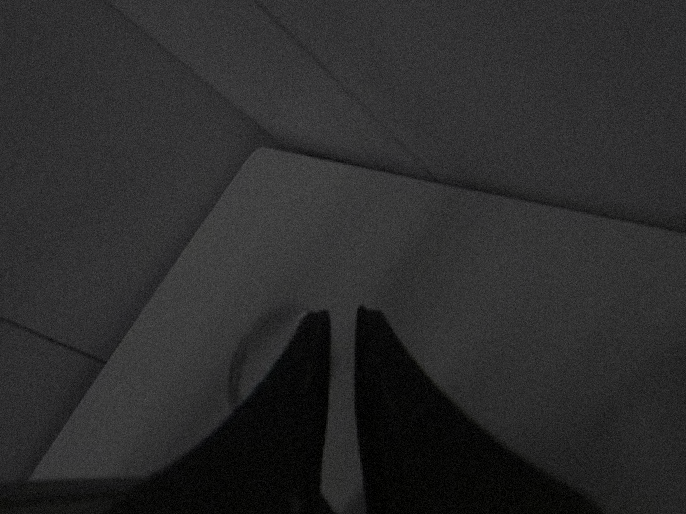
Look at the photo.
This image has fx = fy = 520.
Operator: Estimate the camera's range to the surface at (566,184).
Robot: roughly 25.3 cm
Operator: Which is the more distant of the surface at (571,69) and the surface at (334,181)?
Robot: the surface at (334,181)
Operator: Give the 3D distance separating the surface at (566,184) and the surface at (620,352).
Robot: roughly 8.2 cm
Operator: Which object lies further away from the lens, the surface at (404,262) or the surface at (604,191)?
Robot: the surface at (404,262)
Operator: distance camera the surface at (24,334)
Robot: roughly 68.3 cm
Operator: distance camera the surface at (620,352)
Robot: roughly 21.2 cm
